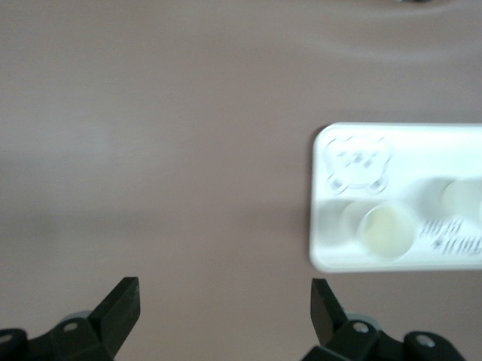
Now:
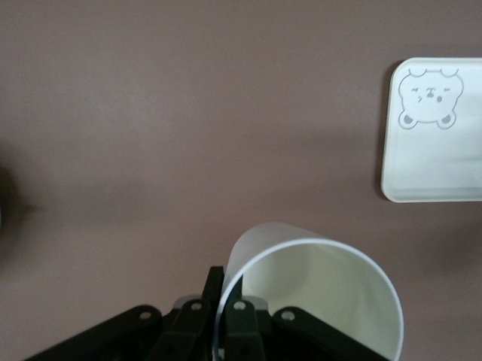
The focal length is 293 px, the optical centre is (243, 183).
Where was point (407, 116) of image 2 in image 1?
[335, 181]
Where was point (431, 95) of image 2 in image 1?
[359, 160]
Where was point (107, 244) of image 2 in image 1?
[12, 317]
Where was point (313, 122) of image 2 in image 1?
[236, 188]
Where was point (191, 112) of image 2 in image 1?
[107, 177]
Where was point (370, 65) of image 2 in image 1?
[293, 129]
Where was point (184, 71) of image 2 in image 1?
[99, 135]
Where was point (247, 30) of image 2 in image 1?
[164, 96]
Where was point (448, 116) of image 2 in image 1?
[377, 181]
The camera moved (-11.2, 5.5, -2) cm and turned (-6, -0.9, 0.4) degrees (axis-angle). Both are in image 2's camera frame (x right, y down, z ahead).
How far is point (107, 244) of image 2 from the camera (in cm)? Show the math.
In image 1: (12, 317)
Lens distortion: small
With the camera's turn undone = (12, 317) rotated by (6, 0.9, -0.4) degrees = (29, 282)
Shift in x = 29 - 107 = -78 px
Pixels from centre = 29 - 243 = -214 px
Depth = (focal length * move right - pixels from centre * move ahead) / shift = (293 * (-11.2) - (-214) * (-2)) / (-78) = (-3281.6 - 428) / (-78) = -3709.6 / (-78) = 47.6 cm
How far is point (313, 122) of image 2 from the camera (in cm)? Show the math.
In image 1: (236, 188)
Lens distortion: small
With the camera's turn undone = (236, 188) rotated by (6, 0.9, -0.4) degrees = (241, 157)
Shift in x = 241 - 313 = -72 px
Pixels from centre = 241 - 243 = -2 px
Depth = (focal length * move right - pixels from centre * move ahead) / shift = (293 * (-11.2) - (-2) * (-2)) / (-72) = (-3281.6 - 4) / (-72) = -3285.6 / (-72) = 45.6 cm
